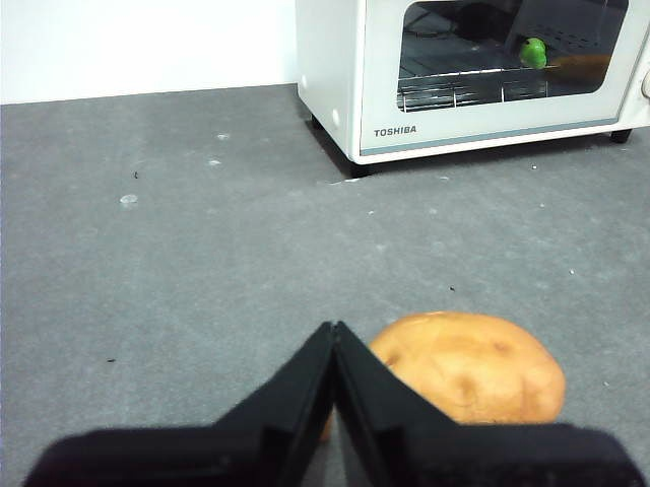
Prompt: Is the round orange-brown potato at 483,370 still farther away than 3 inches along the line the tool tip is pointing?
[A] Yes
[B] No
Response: B

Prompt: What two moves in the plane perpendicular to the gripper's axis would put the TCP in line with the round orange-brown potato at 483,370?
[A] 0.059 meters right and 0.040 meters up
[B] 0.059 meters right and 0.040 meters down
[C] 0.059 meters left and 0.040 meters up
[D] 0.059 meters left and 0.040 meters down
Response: B

